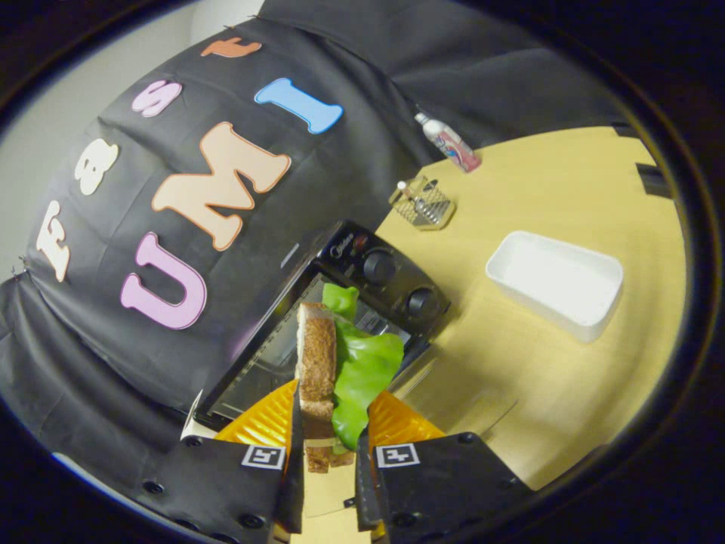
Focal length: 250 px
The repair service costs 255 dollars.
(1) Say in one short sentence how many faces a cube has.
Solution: A cube has six faces.
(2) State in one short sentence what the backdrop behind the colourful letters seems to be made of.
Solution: It seems to be made of black fabric.
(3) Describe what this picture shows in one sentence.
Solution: A gripper holds bread and a green leaf in front of a toaster oven on a table, with a white container nearby and colourful letters on a black cloth behind.
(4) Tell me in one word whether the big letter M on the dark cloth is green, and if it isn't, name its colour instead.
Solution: Orange
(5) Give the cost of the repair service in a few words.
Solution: 255 dollars
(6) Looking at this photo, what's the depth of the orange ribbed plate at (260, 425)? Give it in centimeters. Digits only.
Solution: 7.5
